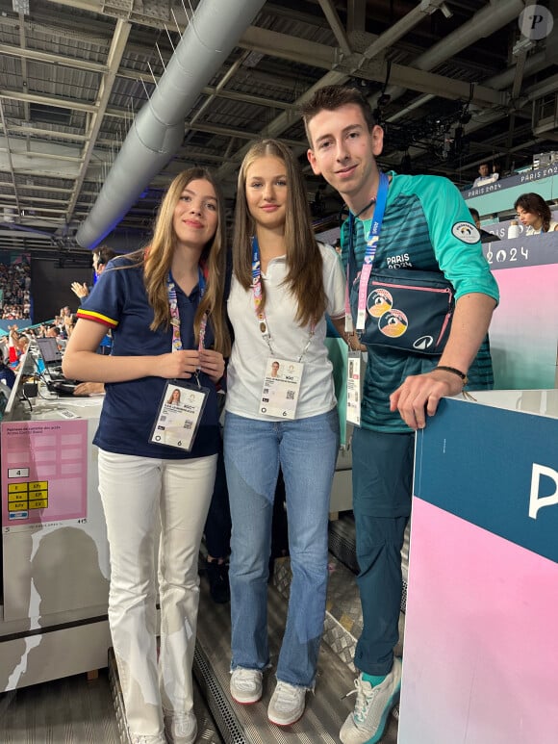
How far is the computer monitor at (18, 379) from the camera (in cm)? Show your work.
Endpoints: (27, 344), (6, 414)
True size: about 29.8 cm
Size in the image = sqrt((27 - 6)^2 + (414 - 344)^2) = 73 px
Focal length: about 520 px
Distance from the camera = focal length * true size / size in the image = 520 * 29.8 / 73 = 212.3 cm
